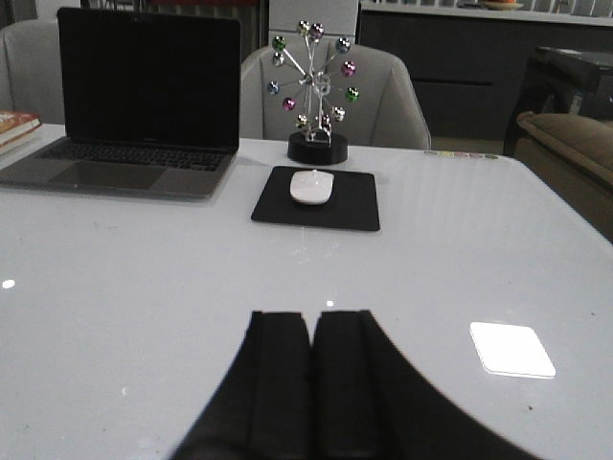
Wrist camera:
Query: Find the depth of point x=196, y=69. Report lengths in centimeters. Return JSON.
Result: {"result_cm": 77.4}
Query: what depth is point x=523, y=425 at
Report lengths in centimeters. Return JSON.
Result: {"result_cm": 32.4}
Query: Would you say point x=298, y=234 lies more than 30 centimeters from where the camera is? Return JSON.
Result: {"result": true}
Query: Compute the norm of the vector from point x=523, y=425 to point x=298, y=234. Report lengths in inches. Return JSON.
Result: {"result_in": 12.1}
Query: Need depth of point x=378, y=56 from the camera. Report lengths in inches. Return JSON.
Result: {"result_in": 40.1}
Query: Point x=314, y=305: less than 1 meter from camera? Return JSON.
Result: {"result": true}
